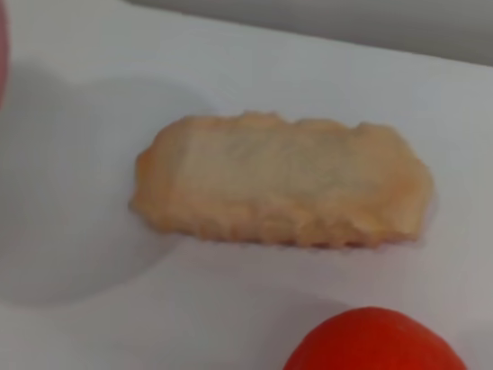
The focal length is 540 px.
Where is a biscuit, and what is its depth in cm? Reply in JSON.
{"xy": [279, 180], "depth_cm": 26.3}
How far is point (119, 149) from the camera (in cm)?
32.7
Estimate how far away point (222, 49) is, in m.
0.377
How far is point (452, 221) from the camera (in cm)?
28.2
